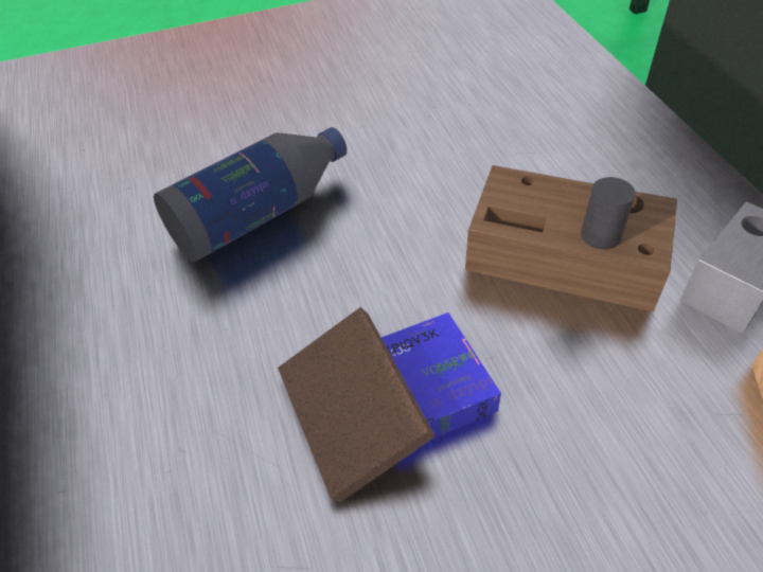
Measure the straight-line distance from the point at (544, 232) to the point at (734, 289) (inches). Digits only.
6
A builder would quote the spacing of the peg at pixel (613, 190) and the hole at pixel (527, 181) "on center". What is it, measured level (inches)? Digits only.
3
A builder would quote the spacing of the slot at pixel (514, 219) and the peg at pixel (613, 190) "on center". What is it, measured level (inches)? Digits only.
3
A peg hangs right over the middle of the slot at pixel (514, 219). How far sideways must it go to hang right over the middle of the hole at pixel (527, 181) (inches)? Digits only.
2
